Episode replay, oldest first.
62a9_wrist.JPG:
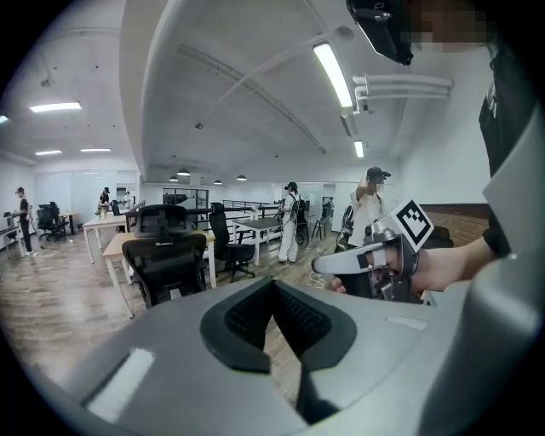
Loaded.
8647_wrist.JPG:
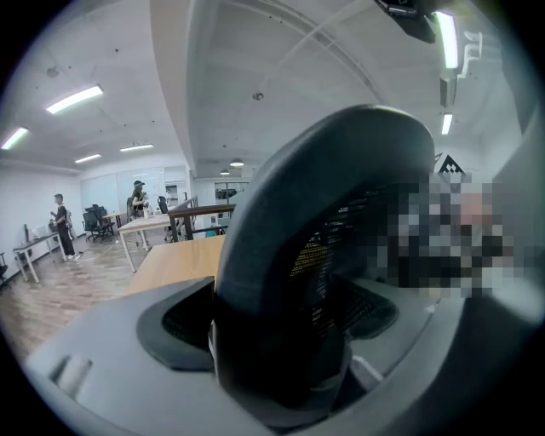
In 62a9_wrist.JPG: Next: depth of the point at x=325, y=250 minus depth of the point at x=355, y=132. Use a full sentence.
From the viewpoint, the point at x=325, y=250 is farther than the point at x=355, y=132 by approximately 1.10 meters.
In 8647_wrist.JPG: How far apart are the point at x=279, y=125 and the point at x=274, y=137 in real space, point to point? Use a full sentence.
The actual distance between the point at x=279, y=125 and the point at x=274, y=137 is close to 0.91 meters.
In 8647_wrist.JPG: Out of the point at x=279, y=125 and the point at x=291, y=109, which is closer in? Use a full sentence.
Between the point at x=279, y=125 and the point at x=291, y=109, the one closer to the camera is the point at x=291, y=109.
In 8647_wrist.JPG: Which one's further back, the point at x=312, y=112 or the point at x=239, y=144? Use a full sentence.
Comparing how far the point at x=312, y=112 and the point at x=239, y=144 are from the camera, the farther is the point at x=239, y=144.
